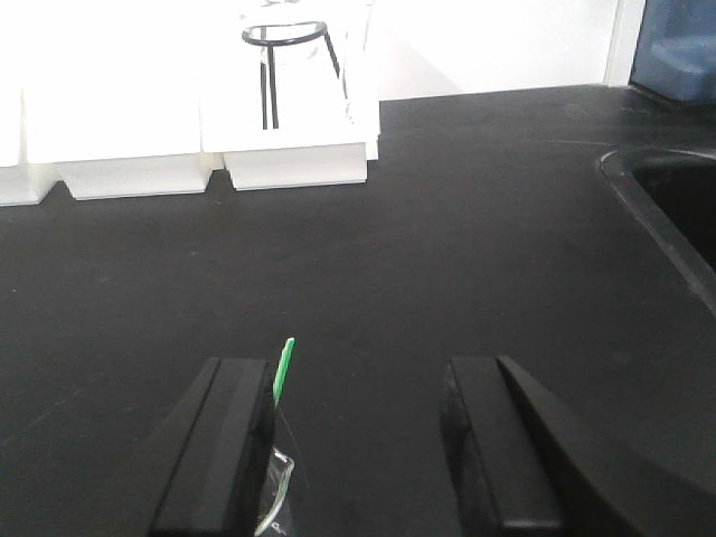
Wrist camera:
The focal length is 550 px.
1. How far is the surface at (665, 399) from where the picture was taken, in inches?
12.2 in.
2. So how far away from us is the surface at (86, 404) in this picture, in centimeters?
The surface at (86, 404) sits about 32.7 cm away.
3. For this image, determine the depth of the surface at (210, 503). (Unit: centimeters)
Close to 7.5 cm.
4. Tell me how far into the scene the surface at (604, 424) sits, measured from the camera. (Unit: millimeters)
Looks like 297 mm.
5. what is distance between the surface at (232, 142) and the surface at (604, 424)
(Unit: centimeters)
Around 35.4 cm, point to point.
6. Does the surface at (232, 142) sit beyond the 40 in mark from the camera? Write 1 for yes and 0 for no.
0
